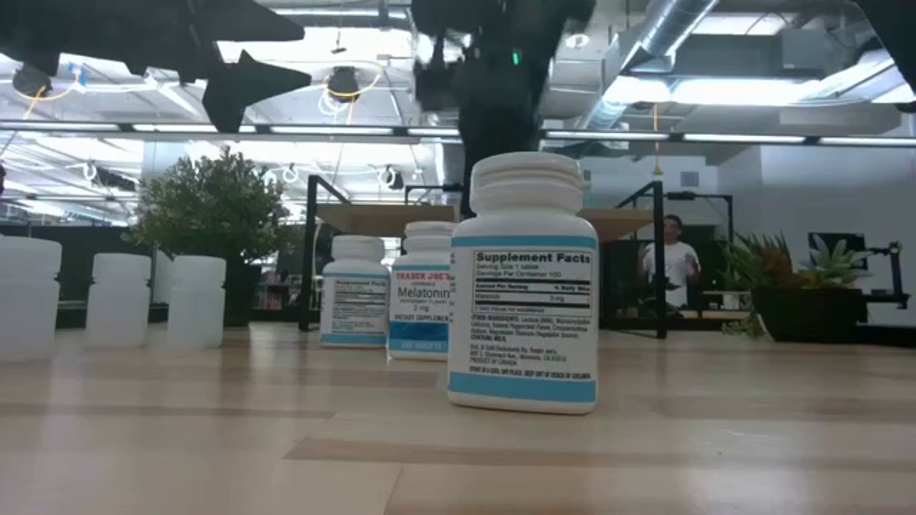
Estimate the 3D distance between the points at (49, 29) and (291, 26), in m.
0.184
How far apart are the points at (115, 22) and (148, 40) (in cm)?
2.4
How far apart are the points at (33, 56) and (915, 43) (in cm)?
71.0
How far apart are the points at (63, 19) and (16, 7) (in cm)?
5.2
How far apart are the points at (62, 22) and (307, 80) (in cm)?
18.4
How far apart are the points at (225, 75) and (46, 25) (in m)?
0.127
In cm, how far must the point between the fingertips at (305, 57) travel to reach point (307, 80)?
2.5
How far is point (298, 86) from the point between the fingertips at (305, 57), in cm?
3.1
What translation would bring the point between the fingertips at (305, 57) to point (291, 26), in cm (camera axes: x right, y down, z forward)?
-0.2, -1.4, -3.0
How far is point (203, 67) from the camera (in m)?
0.409
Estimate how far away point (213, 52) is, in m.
0.410
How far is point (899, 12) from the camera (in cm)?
38.3
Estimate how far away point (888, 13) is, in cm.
39.2
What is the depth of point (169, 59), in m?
0.387
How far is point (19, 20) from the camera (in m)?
0.381
